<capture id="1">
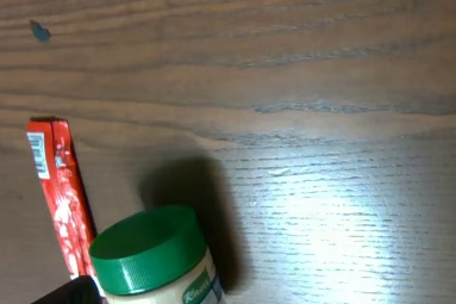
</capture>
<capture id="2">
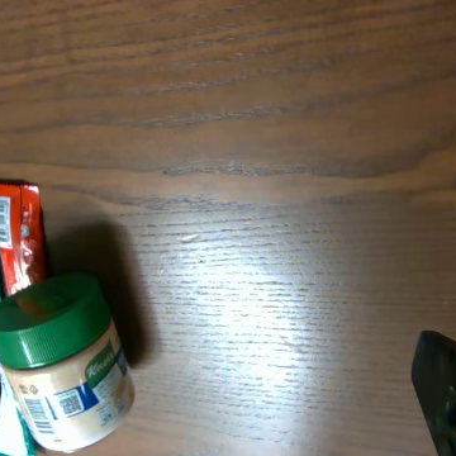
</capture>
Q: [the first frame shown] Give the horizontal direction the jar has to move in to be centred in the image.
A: right
